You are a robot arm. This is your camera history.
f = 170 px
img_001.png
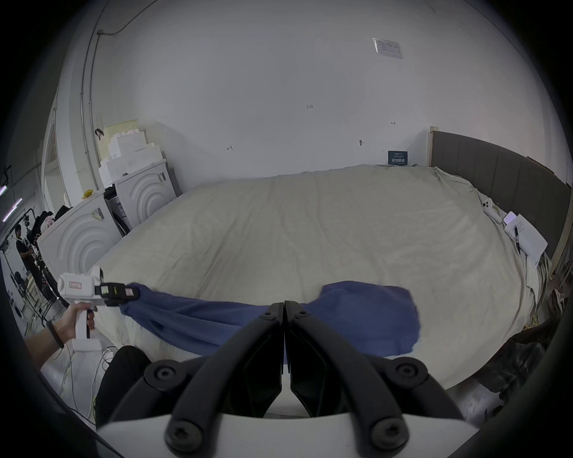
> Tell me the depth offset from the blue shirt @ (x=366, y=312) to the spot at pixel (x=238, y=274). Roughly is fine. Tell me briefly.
About 15cm.
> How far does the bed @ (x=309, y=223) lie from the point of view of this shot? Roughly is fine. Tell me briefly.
53cm from the camera.
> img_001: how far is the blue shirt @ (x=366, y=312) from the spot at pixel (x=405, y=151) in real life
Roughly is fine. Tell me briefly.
Straight line: 133cm.
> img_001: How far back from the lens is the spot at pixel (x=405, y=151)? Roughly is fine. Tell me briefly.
Around 102cm.
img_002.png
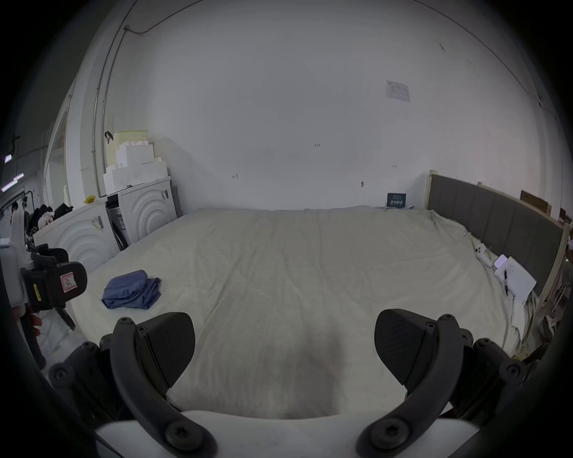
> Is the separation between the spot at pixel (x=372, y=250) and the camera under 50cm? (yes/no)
no
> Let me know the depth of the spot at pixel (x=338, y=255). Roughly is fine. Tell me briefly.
62cm from the camera.
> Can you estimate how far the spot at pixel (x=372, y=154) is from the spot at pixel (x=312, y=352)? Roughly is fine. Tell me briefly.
Roughly 128cm.
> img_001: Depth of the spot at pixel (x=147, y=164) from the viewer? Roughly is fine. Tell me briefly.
The camera is 100cm from the spot at pixel (x=147, y=164).
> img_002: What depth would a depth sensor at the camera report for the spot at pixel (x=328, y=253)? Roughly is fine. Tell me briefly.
64cm.
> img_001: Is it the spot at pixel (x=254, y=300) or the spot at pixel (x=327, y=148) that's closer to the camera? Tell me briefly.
The spot at pixel (x=254, y=300) is nearer the lens.
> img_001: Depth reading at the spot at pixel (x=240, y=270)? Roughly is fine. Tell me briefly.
Around 40cm.
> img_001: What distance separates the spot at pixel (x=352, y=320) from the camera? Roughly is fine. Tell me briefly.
It's roughly 24cm from the lens.
